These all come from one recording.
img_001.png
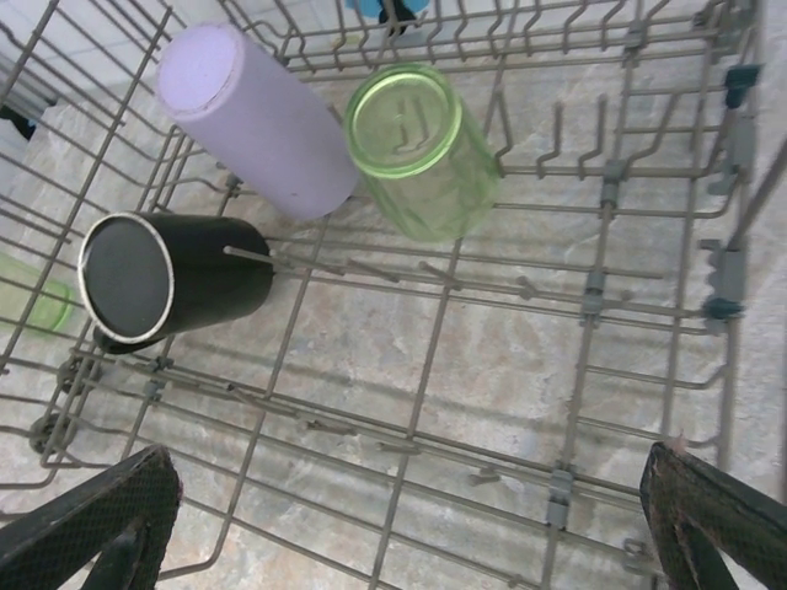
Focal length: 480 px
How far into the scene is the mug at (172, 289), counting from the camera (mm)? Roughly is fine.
~276 mm

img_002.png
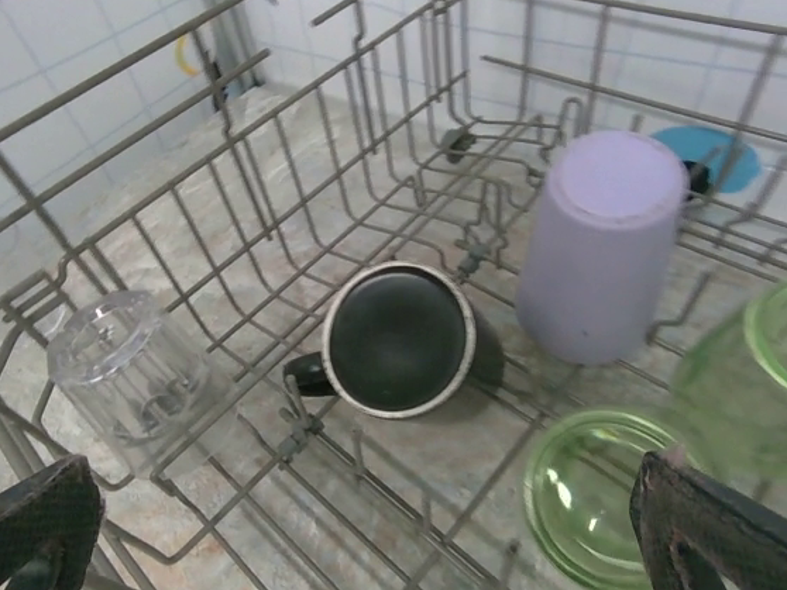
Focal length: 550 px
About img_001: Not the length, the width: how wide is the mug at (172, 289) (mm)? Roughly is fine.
~76 mm

